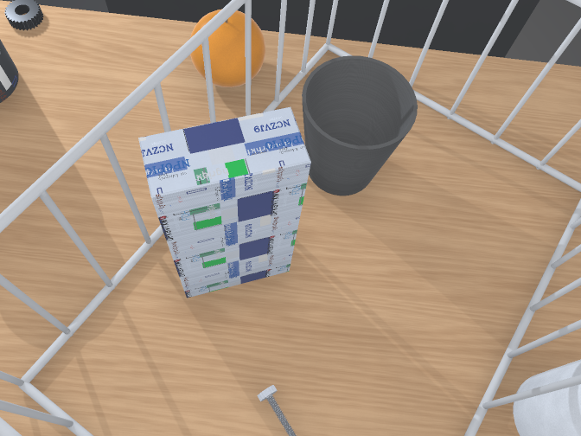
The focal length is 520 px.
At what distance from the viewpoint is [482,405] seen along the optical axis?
1.289 ft

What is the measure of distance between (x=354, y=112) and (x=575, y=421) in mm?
285

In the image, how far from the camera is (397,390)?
1.311 ft

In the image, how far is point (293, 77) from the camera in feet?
1.723

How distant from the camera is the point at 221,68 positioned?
0.468 m

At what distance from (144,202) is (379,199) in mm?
207

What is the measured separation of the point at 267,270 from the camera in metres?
0.416

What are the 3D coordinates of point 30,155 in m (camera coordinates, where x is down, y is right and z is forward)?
(-0.056, -0.231, 0.465)

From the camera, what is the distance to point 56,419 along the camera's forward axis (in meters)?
0.335

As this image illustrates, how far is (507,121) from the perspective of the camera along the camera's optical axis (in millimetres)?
476

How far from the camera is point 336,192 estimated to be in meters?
0.464

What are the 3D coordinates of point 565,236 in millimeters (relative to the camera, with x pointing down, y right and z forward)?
(16, 240, 460)

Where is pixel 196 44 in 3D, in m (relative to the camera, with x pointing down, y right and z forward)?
(-0.106, -0.057, 0.319)

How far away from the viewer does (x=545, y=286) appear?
0.438 m

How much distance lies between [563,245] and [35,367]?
436 mm

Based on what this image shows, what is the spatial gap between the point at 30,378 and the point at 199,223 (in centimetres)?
19.0
